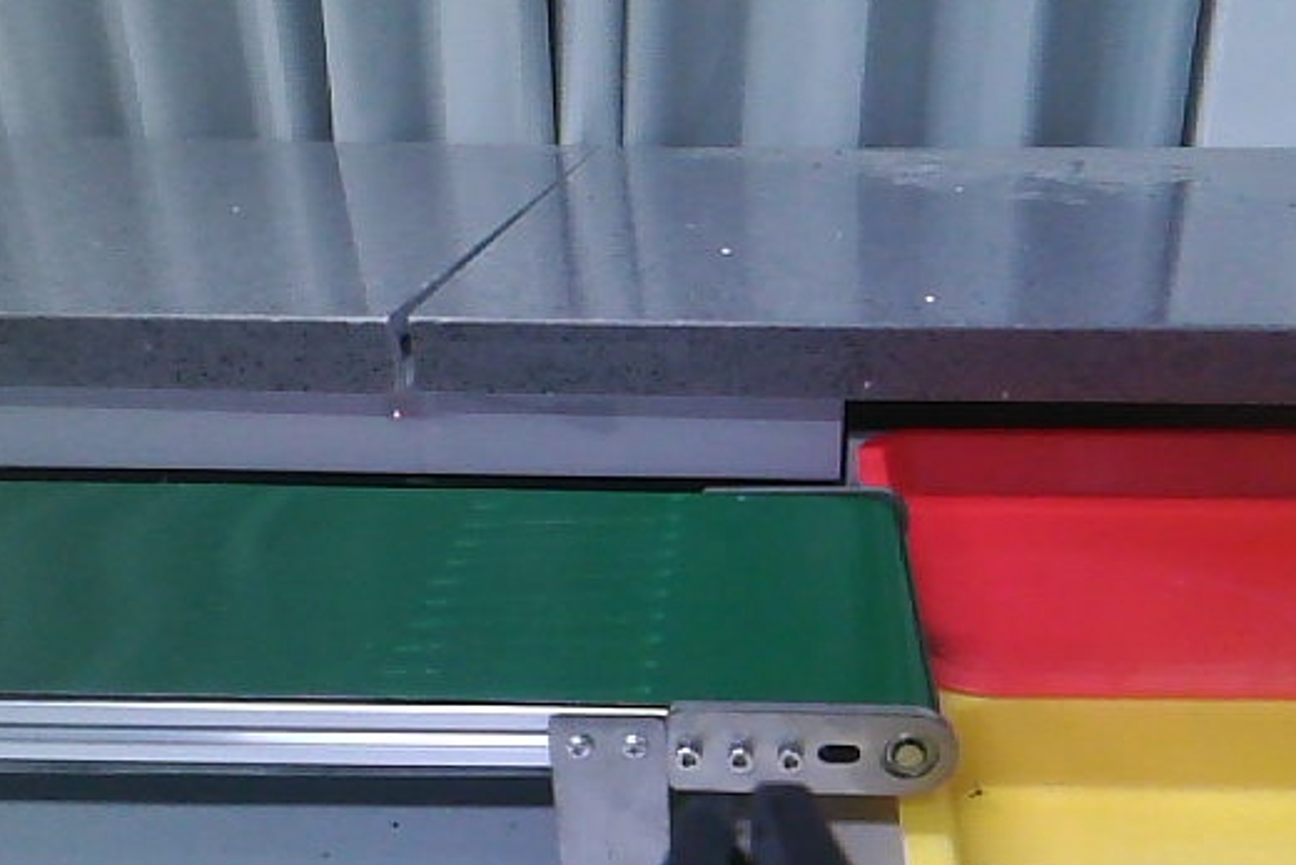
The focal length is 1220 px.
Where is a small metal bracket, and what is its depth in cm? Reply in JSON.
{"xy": [609, 756], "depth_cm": 34.6}
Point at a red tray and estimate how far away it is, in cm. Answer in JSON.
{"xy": [1090, 562], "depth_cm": 56.6}
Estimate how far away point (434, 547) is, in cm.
43.6
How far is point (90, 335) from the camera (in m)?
0.619
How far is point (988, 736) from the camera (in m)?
0.414
